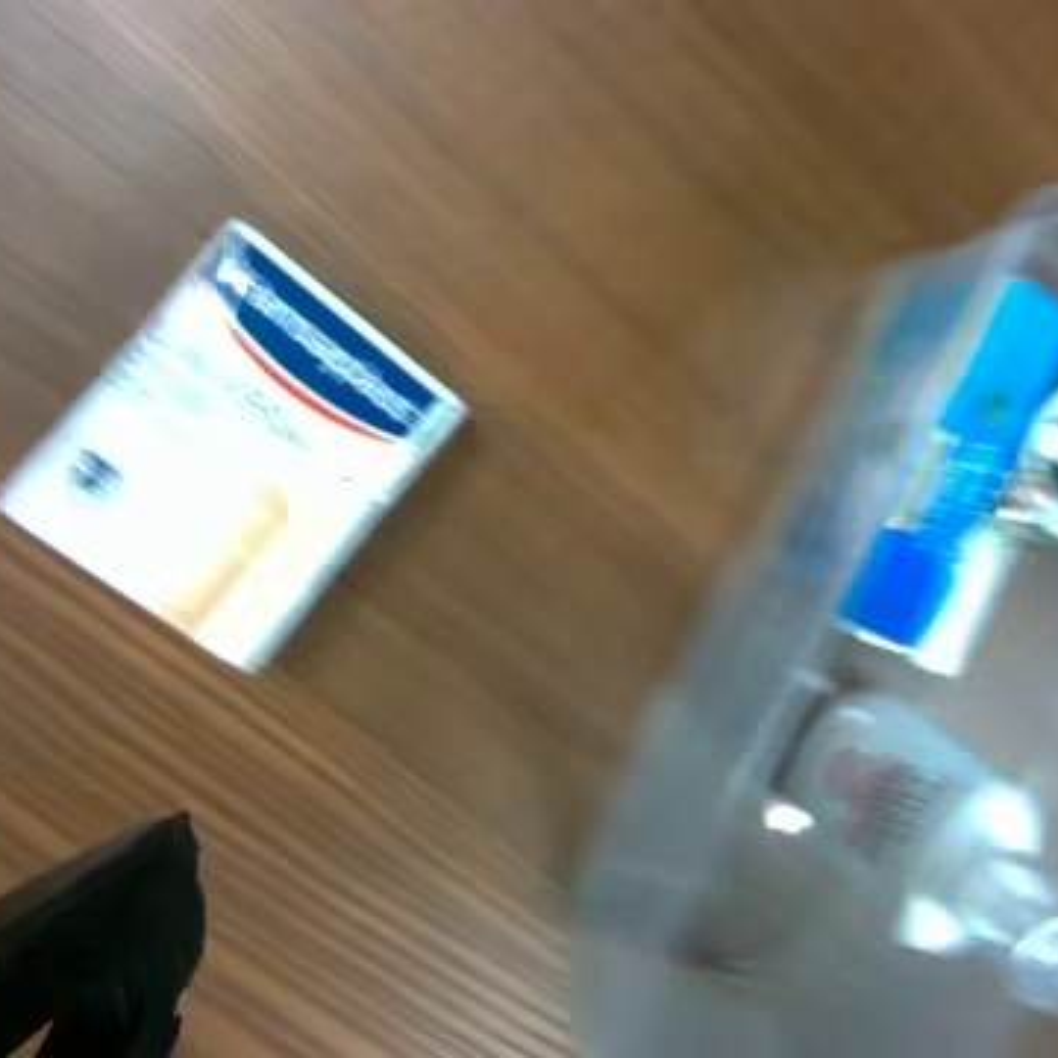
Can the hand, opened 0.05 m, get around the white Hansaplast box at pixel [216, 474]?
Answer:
No.
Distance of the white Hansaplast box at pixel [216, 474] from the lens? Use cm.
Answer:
Approximately 27.8 cm.
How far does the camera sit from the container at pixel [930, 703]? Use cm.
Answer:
Approximately 39.6 cm.
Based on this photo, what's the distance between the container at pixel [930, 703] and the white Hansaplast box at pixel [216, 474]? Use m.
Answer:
Approximately 0.283 m.
